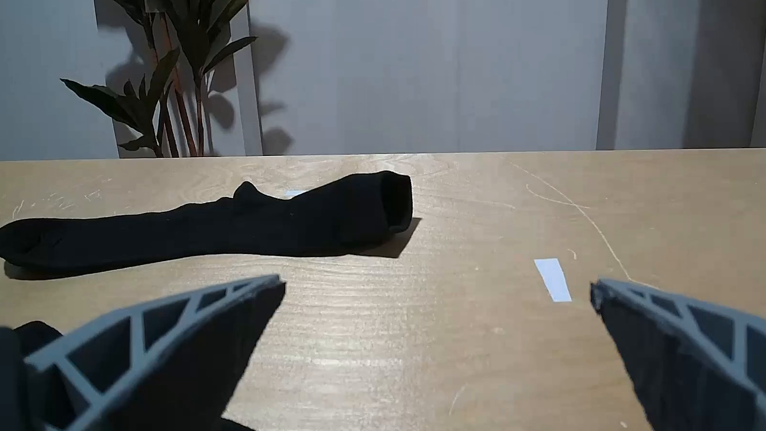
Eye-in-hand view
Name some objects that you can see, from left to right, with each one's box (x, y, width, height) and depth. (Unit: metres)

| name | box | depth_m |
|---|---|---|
| green leafy plant | [62, 49, 118, 108] | 1.371 |
| white paper piece | [534, 258, 38, 45] | 0.276 |

